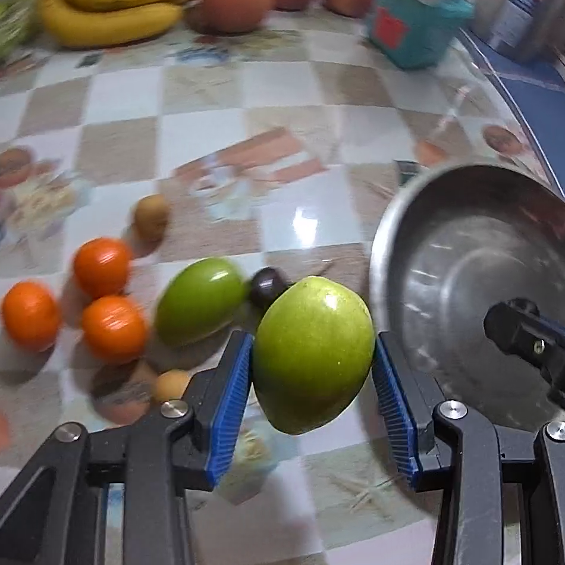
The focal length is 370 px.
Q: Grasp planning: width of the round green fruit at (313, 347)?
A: approx. 3.8 cm
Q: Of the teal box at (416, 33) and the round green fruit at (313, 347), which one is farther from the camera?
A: the teal box
